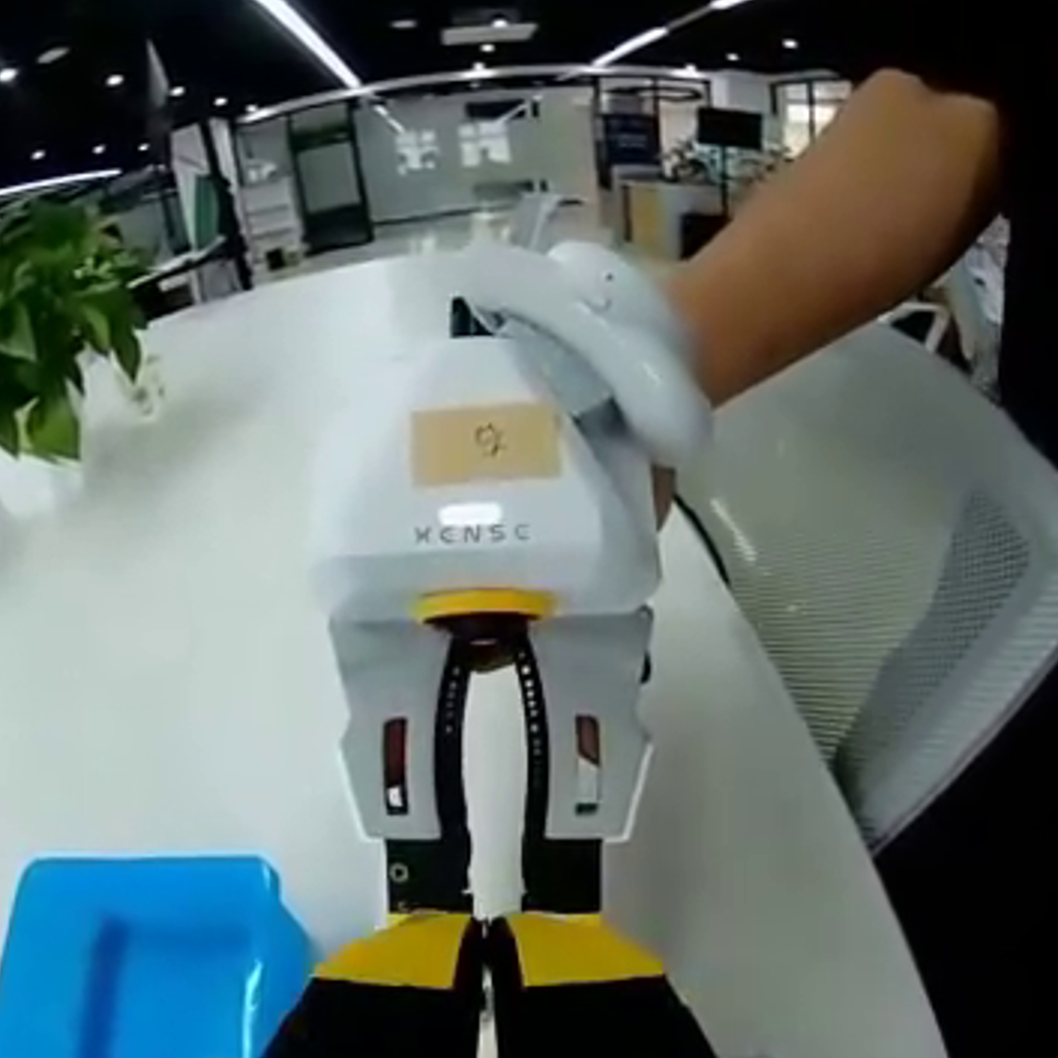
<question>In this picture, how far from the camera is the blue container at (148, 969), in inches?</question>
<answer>It's about 8.4in away.</answer>
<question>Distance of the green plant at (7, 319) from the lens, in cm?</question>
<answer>Around 40.4cm.</answer>
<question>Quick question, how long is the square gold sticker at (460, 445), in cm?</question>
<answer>Approximately 3.2cm.</answer>
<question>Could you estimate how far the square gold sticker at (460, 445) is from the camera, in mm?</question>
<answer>The depth is 133mm.</answer>
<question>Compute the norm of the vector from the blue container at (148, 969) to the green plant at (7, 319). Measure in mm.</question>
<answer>Best guess: 551mm.</answer>
